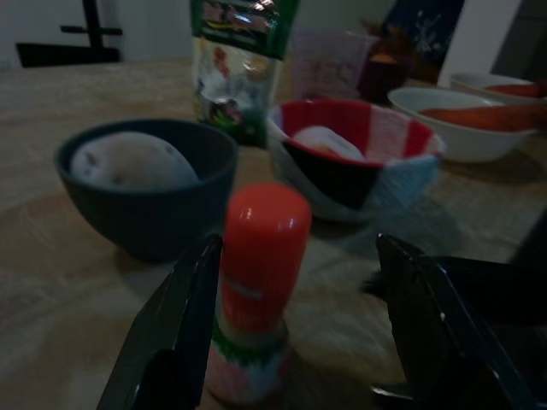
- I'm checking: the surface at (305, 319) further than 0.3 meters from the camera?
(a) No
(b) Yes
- a
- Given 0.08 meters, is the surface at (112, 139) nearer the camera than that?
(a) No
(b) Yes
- a
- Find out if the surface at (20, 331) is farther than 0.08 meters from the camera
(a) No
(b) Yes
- b
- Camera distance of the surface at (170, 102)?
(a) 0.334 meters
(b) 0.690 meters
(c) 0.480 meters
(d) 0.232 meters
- c
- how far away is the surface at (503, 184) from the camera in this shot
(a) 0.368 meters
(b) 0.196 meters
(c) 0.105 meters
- a
